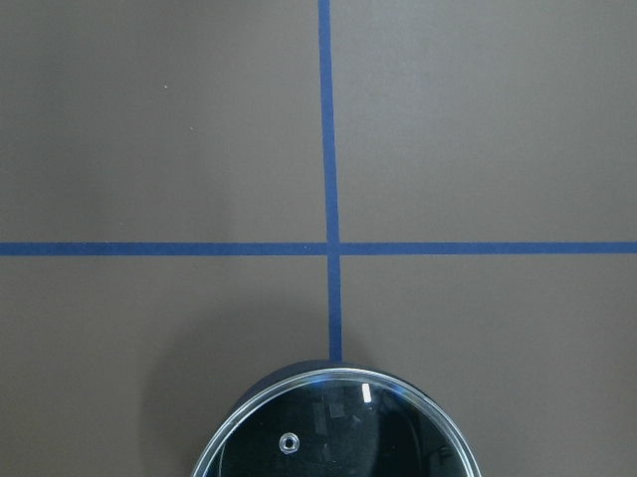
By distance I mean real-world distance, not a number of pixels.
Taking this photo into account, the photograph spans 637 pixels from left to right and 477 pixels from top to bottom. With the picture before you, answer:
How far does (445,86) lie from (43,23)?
0.331m

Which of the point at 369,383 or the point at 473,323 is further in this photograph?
the point at 473,323

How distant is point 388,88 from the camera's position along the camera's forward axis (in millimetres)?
391

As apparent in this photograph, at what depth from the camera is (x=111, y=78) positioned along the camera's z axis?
36.3 cm

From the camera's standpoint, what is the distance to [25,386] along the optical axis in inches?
12.89

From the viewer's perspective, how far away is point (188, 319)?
1.140 ft

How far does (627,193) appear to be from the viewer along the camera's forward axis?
0.407 meters

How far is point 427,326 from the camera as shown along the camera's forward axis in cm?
36.9

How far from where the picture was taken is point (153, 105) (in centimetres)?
36.5

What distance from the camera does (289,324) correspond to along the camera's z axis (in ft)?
1.168

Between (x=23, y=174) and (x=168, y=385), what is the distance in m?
0.192

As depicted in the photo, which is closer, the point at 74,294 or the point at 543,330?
the point at 74,294

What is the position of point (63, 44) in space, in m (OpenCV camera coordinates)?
(-0.201, -0.155, 0.362)

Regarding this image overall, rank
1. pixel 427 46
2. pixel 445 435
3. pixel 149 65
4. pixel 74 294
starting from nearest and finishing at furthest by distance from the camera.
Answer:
pixel 445 435 → pixel 74 294 → pixel 149 65 → pixel 427 46

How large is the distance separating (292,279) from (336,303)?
0.131 ft

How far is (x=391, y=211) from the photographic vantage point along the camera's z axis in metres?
0.378

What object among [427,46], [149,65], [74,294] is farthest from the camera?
[427,46]

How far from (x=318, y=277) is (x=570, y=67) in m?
0.300

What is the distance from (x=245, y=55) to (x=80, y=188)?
16.8cm

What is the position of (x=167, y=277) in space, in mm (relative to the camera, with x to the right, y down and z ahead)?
(-114, 28, 349)

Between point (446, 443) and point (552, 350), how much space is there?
15.4 cm

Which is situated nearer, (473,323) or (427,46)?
(473,323)

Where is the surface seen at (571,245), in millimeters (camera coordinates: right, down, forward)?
(216, 5, 394)
